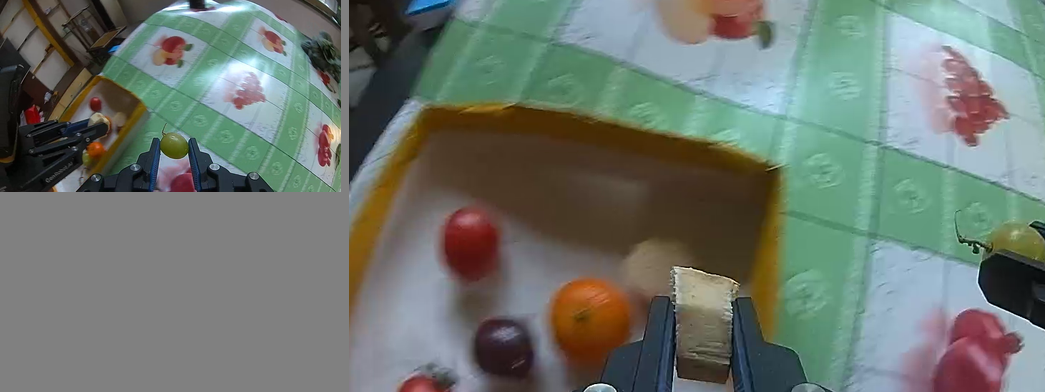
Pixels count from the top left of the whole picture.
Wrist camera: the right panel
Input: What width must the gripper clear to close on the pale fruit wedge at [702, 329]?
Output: about 0.6 inches
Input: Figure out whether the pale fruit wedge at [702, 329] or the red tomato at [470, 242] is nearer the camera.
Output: the pale fruit wedge
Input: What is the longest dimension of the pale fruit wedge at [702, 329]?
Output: about 1.1 inches
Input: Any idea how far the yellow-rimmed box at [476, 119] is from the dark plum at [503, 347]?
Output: about 4.3 inches
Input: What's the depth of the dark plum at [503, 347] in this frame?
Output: about 6.3 inches
